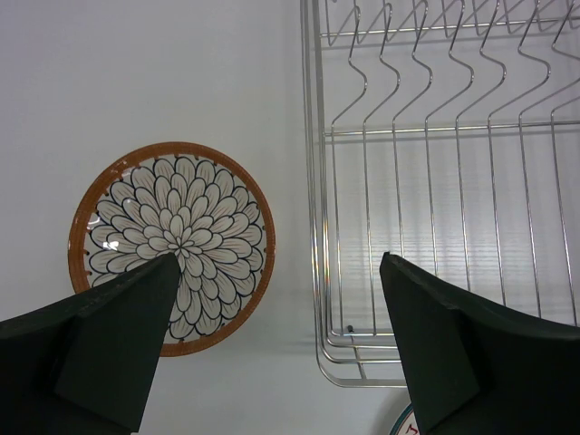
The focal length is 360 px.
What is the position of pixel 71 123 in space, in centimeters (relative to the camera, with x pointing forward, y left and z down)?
(40.2, 25.4, -10.8)

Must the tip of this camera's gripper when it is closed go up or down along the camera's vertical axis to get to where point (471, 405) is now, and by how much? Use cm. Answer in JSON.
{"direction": "down", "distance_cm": 2.1}

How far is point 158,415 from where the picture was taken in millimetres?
350

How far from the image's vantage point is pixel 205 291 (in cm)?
35.5

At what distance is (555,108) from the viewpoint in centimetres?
35.9

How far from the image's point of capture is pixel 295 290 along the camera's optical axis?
1.170ft

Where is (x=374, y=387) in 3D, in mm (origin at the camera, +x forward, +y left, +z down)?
(339, -78, 163)

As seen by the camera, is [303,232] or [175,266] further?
[303,232]

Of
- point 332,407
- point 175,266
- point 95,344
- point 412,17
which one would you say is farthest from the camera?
point 412,17

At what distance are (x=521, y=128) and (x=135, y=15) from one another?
1.469 feet

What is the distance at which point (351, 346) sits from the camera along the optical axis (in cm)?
32.0

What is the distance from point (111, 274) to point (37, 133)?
0.194 meters

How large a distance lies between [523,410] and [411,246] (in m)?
0.303

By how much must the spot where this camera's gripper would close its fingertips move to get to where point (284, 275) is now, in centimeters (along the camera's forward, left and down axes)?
(21.0, 0.3, 3.9)

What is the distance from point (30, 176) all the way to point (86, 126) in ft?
0.277

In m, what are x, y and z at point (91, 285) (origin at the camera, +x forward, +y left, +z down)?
(0.347, 0.199, 0.066)

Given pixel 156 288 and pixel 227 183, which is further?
pixel 227 183

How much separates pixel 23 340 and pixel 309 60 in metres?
0.385

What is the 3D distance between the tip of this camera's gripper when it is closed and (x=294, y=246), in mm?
214

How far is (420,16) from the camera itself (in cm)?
38.6

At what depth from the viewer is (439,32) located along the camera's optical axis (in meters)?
0.382

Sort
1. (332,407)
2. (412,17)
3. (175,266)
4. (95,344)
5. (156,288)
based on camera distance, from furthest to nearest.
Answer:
(412,17), (332,407), (175,266), (156,288), (95,344)

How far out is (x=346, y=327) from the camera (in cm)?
34.9

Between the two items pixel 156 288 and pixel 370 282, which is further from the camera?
pixel 370 282

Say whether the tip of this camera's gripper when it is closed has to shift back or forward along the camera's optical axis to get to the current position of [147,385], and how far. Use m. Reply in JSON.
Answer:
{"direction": "back", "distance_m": 0.031}

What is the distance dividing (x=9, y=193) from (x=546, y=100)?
590mm

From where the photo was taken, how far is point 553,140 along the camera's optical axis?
0.357 m
